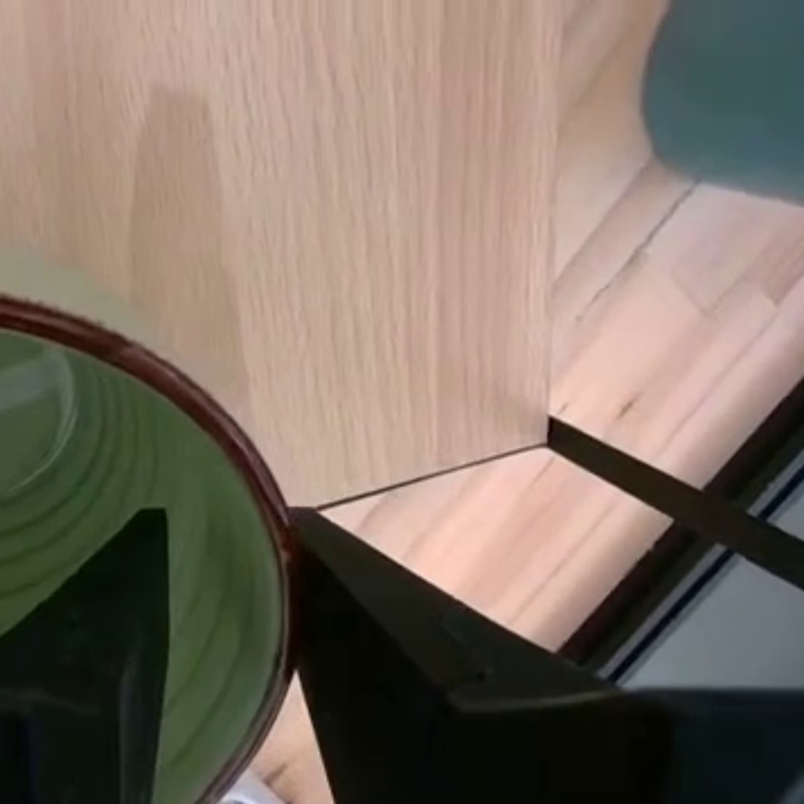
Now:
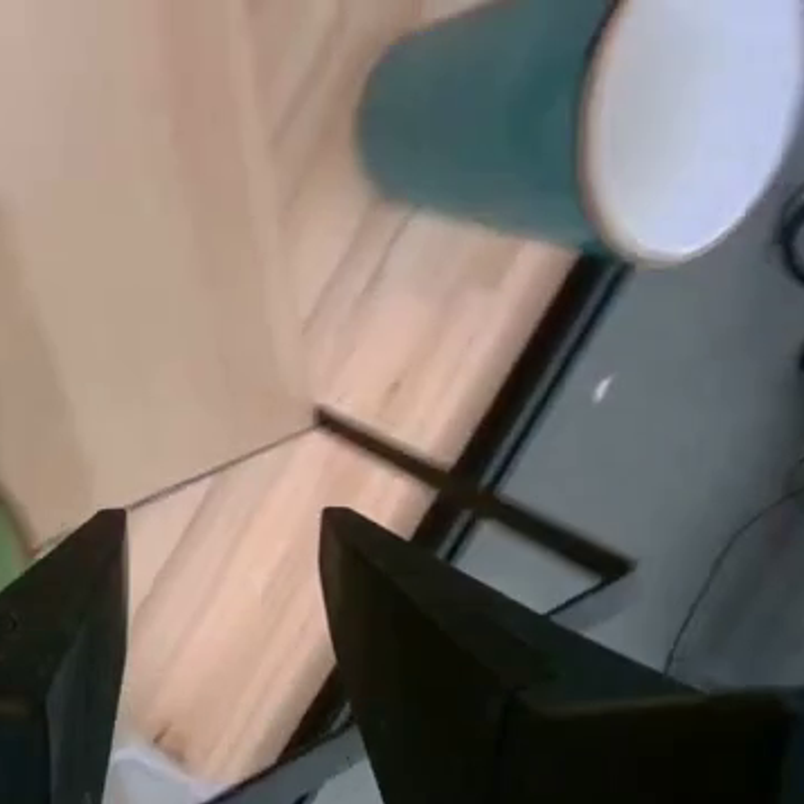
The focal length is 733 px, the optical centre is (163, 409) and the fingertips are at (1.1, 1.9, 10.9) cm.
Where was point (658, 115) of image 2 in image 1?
out of view
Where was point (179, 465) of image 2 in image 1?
[365, 470]
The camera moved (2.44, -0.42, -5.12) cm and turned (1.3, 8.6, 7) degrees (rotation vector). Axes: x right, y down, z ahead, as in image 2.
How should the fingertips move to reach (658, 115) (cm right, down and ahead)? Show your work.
Match in image 1: out of view, so can't triangulate
Estimated depth ≈ 22.2 cm
Right of the camera ≈ 15.2 cm
Down from the camera ≈ -9.0 cm
Offset = (right, down, depth) − fingertips = (15.2, -9.0, 22.2) − (1.1, 1.9, 10.9) = (14.1, -10.9, 11.3) cm
Would the fingertips close on that exact spot? no
